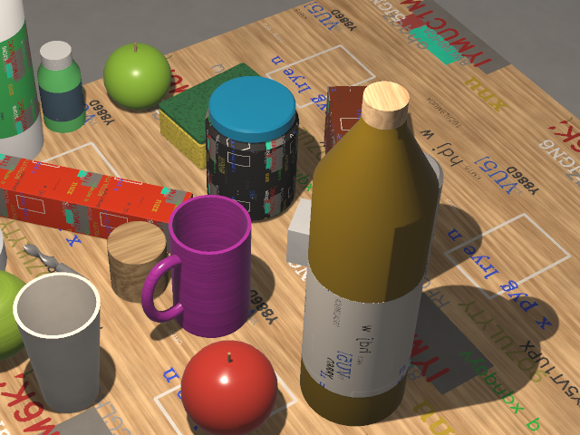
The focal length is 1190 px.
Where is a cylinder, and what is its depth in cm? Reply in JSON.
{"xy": [135, 258], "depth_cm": 101.1}
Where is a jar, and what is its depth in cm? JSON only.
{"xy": [253, 145], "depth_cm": 104.7}
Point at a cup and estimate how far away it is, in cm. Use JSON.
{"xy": [67, 353], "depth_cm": 89.5}
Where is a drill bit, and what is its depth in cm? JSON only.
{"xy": [49, 260], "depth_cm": 106.7}
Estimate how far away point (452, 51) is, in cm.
130.9
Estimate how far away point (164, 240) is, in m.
1.027
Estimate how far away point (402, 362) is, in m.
0.926
